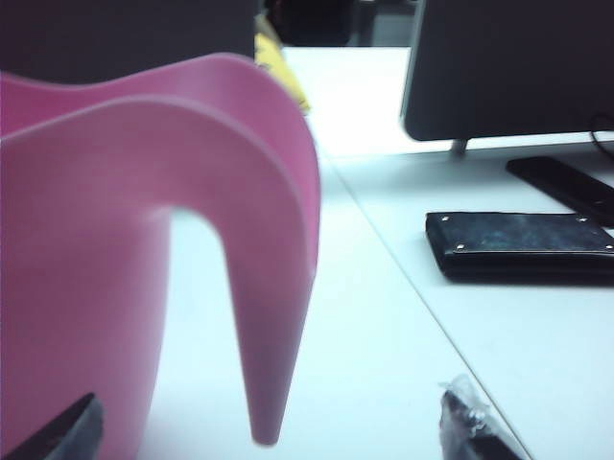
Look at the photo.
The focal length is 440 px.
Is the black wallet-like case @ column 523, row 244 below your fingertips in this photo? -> No.
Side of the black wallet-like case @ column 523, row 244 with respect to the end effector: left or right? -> Pretty sure it's right.
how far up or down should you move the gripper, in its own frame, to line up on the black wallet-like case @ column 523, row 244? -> It's 13.8 cm down in the gripper's frame.
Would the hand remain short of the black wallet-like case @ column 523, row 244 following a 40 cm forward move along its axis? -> no
